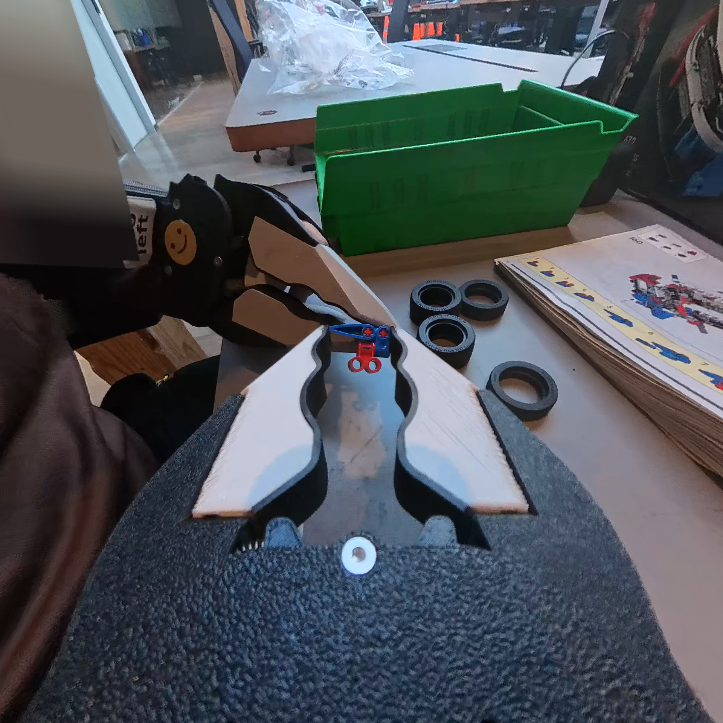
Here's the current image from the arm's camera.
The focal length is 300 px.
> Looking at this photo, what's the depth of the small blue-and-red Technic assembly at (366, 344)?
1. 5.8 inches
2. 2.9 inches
1
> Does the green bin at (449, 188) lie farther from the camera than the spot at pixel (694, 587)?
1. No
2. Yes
2
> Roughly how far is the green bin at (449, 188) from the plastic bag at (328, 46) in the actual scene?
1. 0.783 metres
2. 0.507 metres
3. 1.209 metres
2
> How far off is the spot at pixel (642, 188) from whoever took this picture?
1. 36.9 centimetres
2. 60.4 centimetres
1
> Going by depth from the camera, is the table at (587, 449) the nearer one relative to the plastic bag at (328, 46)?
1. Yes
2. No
1
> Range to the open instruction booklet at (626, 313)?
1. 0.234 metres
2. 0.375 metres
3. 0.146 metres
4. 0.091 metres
1
